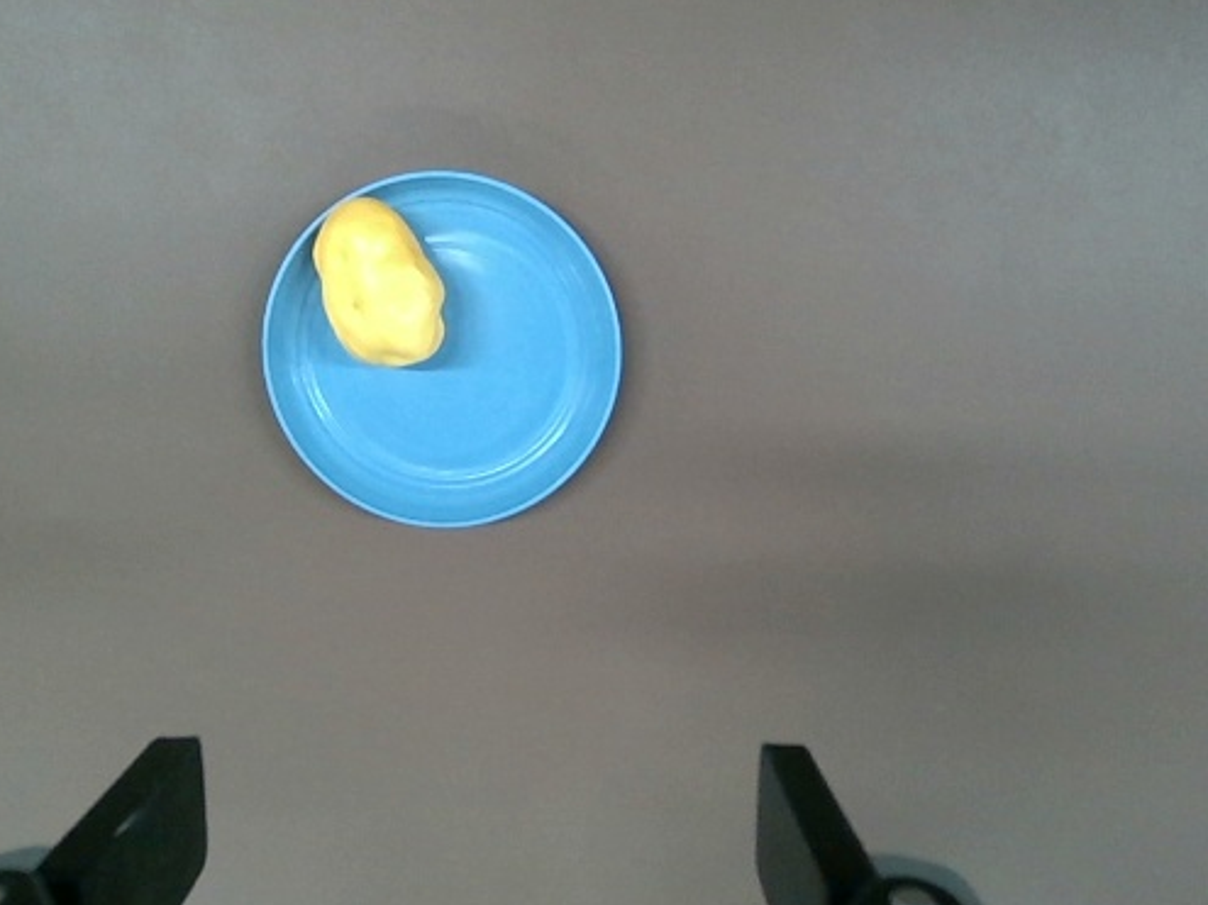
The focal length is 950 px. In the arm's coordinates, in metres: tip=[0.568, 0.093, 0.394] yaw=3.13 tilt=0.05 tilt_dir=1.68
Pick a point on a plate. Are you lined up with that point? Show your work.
Plate: pixel (499, 418)
Going straight down, the gripper lands at: (523, 416)
Error right in the picture ≈ -0.014 m
Error up in the picture ≈ -0.001 m
Picture right, in the arm's axes = (cos(yaw), sin(yaw)) = (cos(3.13), sin(3.13)) = (-1.000, 0.012)
Picture up, in the arm's axes = (-sin(yaw), cos(yaw)) = (-0.012, -1.000)
Move = error right * picture right + error up * picture up = -0.014 * (-1.000, 0.012) + (-0.001) * (-0.012, -1.000) = (0.014, 0.001) m
New position = tip + move = (0.568, 0.093) + (0.014, 0.001) = (0.582, 0.094) m
Length of the move = sqrt(0.014^2 + 0.001^2) = 0.014 m
Lined up (within 0.02 m)? 0.014 < 0.02, so yes
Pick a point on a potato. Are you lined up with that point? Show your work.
Potato: pixel (379, 284)
Going straight down, the gripper lands at: (523, 416)
Error right in the picture ≈ -0.071 m
Error up in the picture ≈ 0.077 m
Picture right, in the arm's axes = (cos(yaw), sin(yaw)) = (cos(3.13), sin(3.13)) = (-1.000, 0.012)
Picture up, in the arm's axes = (-sin(yaw), cos(yaw)) = (-0.012, -1.000)
Move = error right * picture right + error up * picture up = -0.071 * (-1.000, 0.012) + 0.077 * (-0.012, -1.000) = (0.070, -0.078) m
New position = tip + move = (0.568, 0.093) + (0.070, -0.078) = (0.638, 0.015) m
Length of the move = sqrt(0.070^2 + (-0.078)^2) = 0.105 m
Lined up (within 0.02 m)? 0.105 >= 0.02, so no
